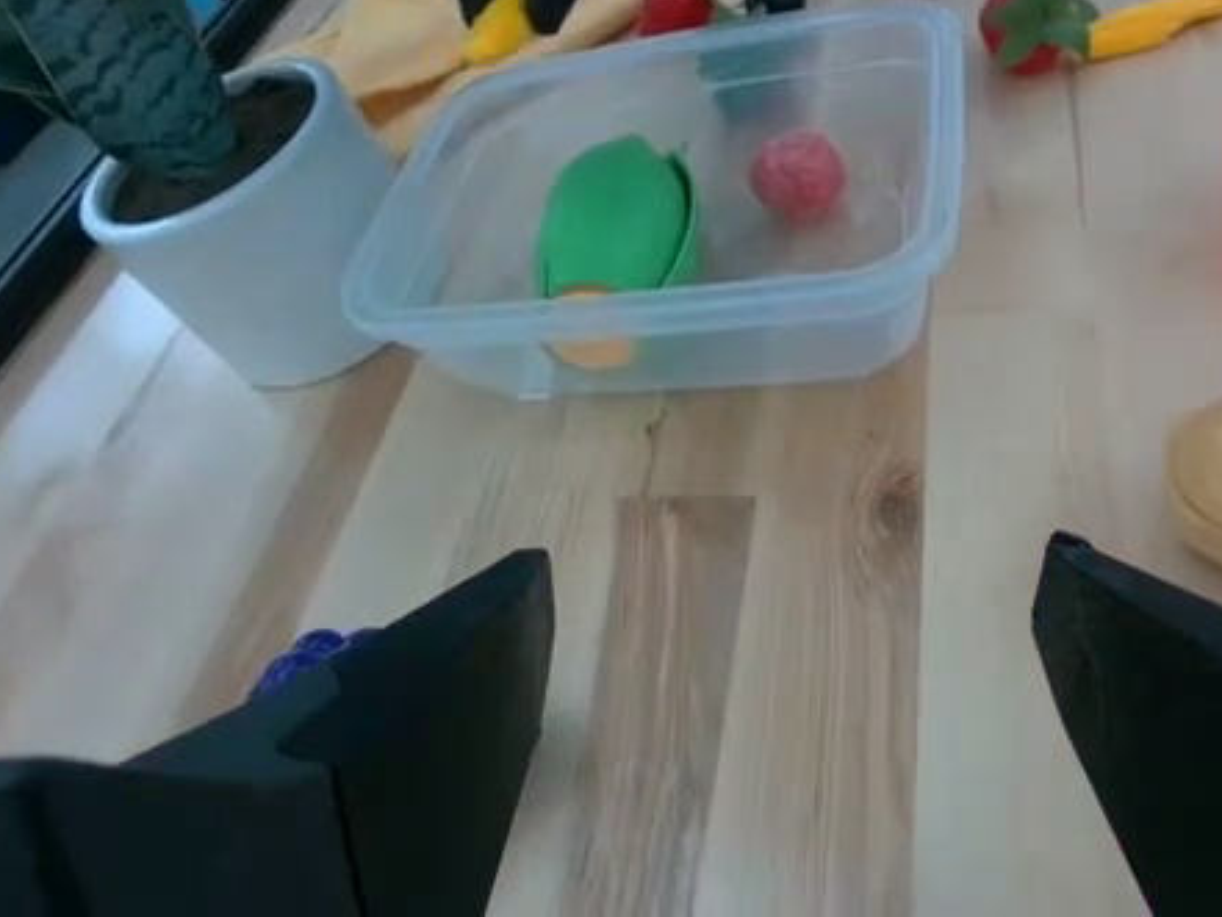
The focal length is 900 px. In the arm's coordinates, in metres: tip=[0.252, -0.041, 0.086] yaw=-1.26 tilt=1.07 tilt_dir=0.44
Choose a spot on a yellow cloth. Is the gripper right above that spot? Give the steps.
Yellow cloth: pixel (392, 45)
Going straight down, the gripper lands at: (869, 831)
Gap right in the picture ≈ -0.185 m
Gap up in the picture ≈ 0.367 m
Picture right, in the arm's axes = (cos(yaw), sin(yaw)) = (cos(-1.26), sin(-1.26)) = (0.306, -0.952)
Picture up, in the arm's axes = (-sin(yaw), cos(yaw)) = (0.952, 0.306)
Move = gap right × picture right + gap up × picture up = -0.185 × (0.306, -0.952) + 0.367 × (0.952, 0.306) = (0.293, 0.288) m
Goal = tip + move = (0.252, -0.041) + (0.293, 0.288) = (0.545, 0.247) m
Length of the move = √(0.293² + 0.288²) = 0.411 m
Lined up (within 0.02 m)? 0.411 ≥ 0.02, so no
